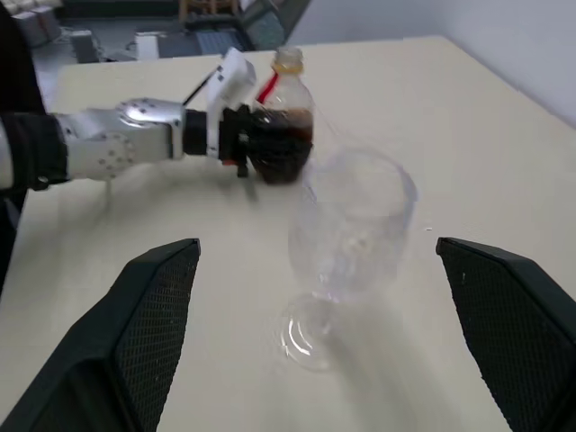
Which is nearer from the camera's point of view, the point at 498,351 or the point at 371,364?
the point at 498,351

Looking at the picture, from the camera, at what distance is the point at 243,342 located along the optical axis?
29.9cm

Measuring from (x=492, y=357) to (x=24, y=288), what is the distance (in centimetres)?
37.2

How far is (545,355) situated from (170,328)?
0.241 ft

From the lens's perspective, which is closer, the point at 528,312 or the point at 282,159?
the point at 528,312

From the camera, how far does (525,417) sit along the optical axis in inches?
2.64

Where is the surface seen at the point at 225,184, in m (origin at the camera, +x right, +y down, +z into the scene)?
(-0.070, -0.037, 0.428)

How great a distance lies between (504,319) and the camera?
7.4cm

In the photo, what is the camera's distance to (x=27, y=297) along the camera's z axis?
12.27 inches

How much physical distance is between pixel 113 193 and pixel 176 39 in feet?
2.712

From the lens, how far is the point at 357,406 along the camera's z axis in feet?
0.890

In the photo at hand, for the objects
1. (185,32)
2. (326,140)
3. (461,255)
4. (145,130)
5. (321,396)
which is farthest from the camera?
(185,32)

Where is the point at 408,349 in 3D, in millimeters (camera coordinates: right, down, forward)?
(108, 117, 305)

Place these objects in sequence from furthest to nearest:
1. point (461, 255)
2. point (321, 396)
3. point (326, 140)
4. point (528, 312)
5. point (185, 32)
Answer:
point (185, 32), point (326, 140), point (321, 396), point (461, 255), point (528, 312)

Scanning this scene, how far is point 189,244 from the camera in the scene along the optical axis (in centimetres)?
9.7

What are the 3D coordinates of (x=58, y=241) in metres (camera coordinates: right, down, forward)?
(-0.228, 0.027, 0.355)

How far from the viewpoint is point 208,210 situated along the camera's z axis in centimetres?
39.9

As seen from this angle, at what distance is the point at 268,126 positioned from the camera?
15.02 inches

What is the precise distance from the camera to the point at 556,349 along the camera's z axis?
60 mm

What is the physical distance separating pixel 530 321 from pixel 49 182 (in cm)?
37.0

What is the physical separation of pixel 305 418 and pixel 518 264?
9.36 inches

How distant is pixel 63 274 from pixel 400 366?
0.316 meters

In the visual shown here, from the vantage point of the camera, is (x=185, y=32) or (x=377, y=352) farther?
(x=185, y=32)
